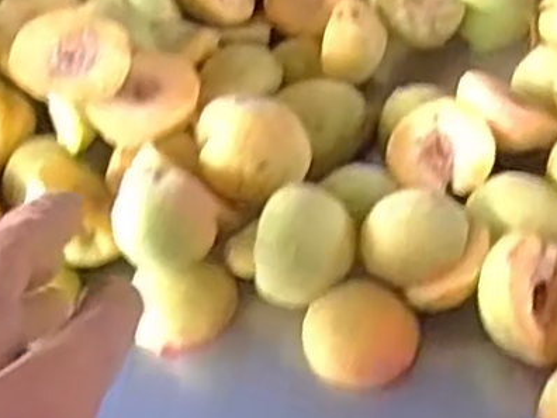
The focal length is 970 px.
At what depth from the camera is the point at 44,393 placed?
35.5 centimetres

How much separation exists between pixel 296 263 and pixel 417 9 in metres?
0.23

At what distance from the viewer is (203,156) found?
1.758 feet

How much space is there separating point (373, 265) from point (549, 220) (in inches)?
3.72

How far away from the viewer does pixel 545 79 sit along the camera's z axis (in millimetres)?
576

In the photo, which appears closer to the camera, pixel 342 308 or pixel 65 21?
pixel 342 308

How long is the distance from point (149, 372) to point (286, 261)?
0.290 ft

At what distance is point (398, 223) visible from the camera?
0.50 meters

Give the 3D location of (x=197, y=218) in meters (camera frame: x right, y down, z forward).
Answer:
(-0.042, 0.005, 0.531)

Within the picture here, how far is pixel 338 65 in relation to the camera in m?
0.61

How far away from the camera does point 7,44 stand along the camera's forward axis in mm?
620

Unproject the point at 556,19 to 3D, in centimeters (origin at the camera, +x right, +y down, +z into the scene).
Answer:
(18.8, -12.9, 63.9)

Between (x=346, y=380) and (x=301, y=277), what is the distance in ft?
0.19

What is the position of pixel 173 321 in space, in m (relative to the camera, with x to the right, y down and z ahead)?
(-0.054, 0.058, 0.522)

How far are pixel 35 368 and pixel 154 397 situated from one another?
156 millimetres

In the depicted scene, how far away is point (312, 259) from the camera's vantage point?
0.51 m

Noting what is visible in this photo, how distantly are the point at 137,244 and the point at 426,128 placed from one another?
173 mm

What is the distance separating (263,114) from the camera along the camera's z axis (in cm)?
54.3

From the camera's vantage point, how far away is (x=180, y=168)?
530 mm

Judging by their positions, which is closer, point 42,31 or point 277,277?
point 277,277

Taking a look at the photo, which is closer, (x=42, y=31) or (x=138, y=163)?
(x=138, y=163)
